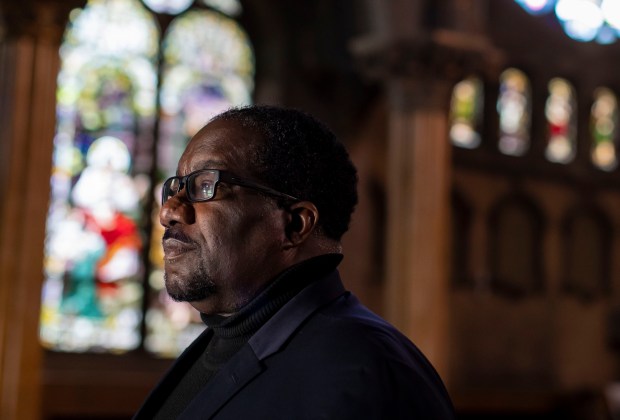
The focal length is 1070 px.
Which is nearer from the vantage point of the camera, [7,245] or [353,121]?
[7,245]

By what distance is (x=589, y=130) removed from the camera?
12.3m

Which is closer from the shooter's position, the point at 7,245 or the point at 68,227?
the point at 7,245

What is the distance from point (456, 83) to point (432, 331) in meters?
1.84

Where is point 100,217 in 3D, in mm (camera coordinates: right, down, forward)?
(-1878, 67, 9594)

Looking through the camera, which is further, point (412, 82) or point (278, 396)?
point (412, 82)

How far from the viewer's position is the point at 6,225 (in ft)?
21.0

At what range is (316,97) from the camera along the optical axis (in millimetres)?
10398

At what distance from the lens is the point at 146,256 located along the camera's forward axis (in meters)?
9.80

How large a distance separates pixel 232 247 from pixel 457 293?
9848mm

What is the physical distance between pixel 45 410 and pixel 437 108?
4.00 meters

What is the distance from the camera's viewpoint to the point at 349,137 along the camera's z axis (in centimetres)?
1038

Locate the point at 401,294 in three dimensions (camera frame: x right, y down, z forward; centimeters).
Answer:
(66, 61, 771)

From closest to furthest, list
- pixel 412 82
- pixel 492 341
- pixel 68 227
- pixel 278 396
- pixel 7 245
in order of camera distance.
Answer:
pixel 278 396 < pixel 7 245 < pixel 412 82 < pixel 68 227 < pixel 492 341

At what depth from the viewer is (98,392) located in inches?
349

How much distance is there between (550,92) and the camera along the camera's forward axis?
1219 centimetres

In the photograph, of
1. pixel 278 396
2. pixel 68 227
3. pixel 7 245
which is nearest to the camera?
pixel 278 396

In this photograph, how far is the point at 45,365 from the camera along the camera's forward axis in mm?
9094

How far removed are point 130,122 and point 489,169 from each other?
13.1 ft

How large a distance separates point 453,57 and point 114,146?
3.48 m

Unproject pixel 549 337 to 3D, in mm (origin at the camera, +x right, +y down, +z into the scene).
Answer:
(2644, 1408, 11812)

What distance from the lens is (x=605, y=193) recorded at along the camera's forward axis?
485 inches

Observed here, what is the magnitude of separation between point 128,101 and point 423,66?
10.6 ft
